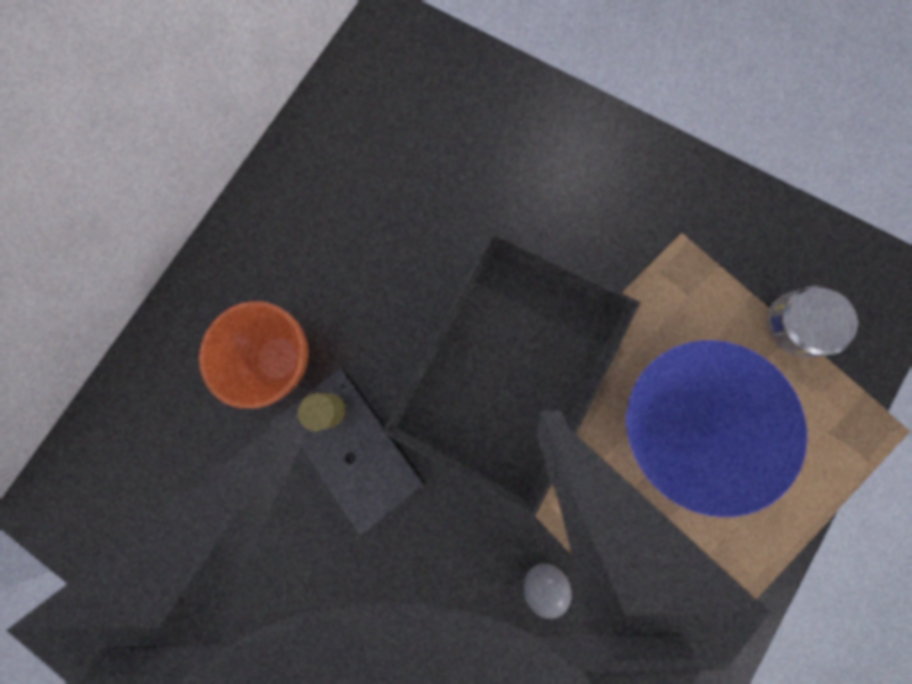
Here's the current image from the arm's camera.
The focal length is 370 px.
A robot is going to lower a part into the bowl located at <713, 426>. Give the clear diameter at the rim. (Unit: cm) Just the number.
18.4
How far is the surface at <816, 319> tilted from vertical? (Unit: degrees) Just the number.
90
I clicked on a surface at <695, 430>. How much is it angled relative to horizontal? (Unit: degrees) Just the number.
0
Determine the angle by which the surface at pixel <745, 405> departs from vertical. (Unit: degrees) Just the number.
39
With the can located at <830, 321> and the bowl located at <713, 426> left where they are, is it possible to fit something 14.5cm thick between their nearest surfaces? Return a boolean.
false
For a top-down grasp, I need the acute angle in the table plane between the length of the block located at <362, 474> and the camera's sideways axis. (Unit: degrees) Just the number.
52
